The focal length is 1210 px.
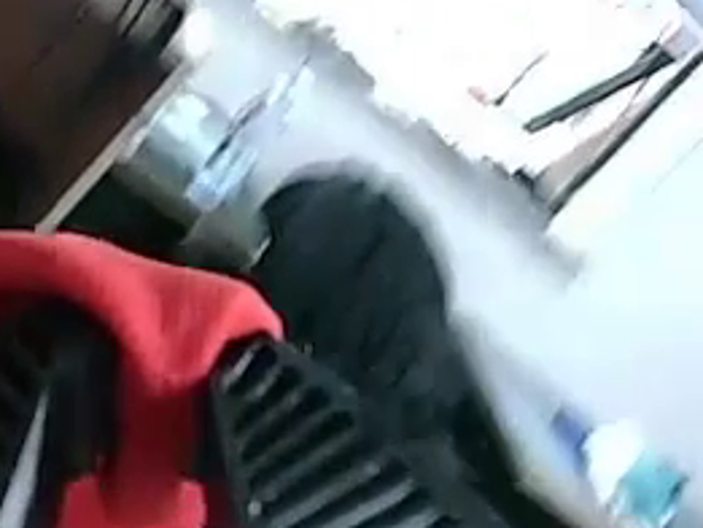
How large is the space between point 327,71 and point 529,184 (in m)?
0.479

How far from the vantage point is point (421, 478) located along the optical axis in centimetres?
10.6

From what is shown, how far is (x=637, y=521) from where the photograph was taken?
2.036 m

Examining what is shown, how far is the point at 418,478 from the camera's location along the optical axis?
106 mm

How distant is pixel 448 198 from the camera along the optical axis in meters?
2.491

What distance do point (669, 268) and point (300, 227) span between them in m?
0.950

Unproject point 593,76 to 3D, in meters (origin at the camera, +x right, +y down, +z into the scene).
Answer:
(0.471, -0.367, 2.416)

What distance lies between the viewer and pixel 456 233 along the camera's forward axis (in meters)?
2.521

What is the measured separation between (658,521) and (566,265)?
619 millimetres

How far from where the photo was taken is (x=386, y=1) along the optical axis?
2.325 meters

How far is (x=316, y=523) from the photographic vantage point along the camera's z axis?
0.326 ft

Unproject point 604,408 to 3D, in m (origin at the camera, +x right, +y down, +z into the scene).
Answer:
(0.528, 0.298, 2.690)

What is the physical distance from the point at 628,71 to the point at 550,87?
15.1 cm

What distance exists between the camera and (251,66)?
2327 mm

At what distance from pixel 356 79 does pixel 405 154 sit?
0.186 meters

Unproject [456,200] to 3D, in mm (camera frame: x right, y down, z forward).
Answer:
(212, -129, 2495)

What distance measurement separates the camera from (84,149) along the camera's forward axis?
1724mm

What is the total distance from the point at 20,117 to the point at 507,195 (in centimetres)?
111.1
